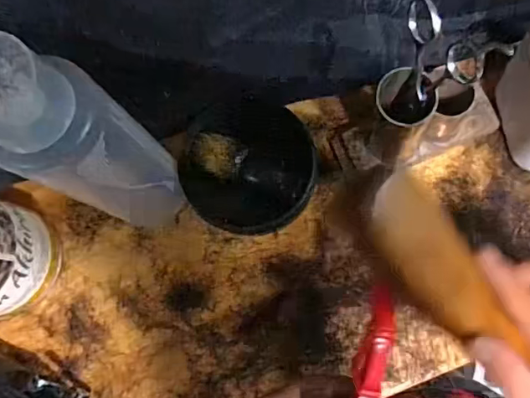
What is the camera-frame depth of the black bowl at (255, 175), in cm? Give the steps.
Opposite edges: (177, 166), (317, 166)
True size across the view ≈ 10.6 cm
Size in pixels = 317 - 177 = 140 px
Focal length ≈ 500 px
Distance from the camera = focal length × true size / size in pixels = 500 × 10.6 / 140 = 37.9 cm
